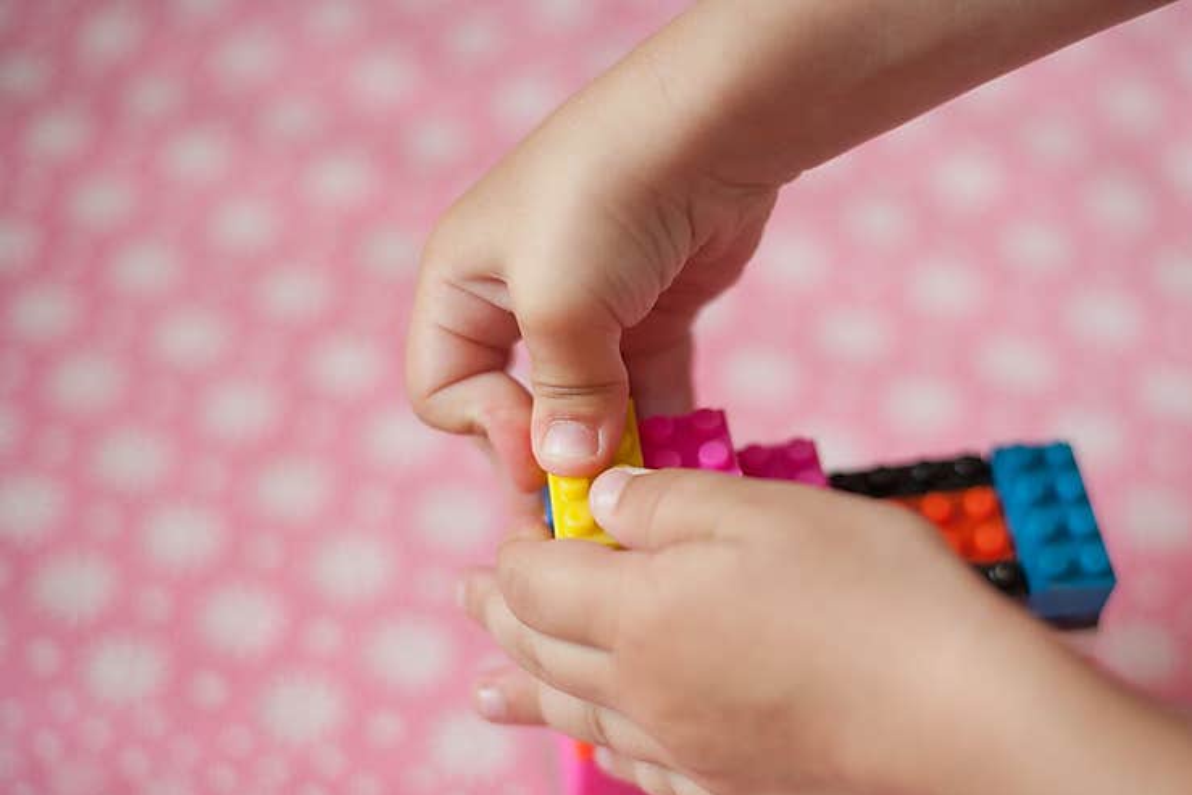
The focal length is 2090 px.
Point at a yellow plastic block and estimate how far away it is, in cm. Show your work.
Pixel: (578, 489)
Edges: (557, 537), (634, 408)
Size in the image = sqrt((634 - 557)**2 + (537 - 408)**2) = 150 px
Actual size ~ 2.4 cm
Distance from the camera = focal length * actual size / size in the image = 2090 * 2.4 / 150 = 33.4 cm
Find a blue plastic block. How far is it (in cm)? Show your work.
Pixel: (1054, 532)
Edges: (1025, 445), (1084, 624)
Size in the image = sqrt((1084 - 1025)**2 + (624 - 445)**2) = 188 px
Actual size ~ 3.1 cm
Distance from the camera = focal length * actual size / size in the image = 2090 * 3.1 / 188 = 34.5 cm
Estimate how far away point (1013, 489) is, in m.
0.35
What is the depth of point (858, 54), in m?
0.32
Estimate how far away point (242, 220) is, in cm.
47.8
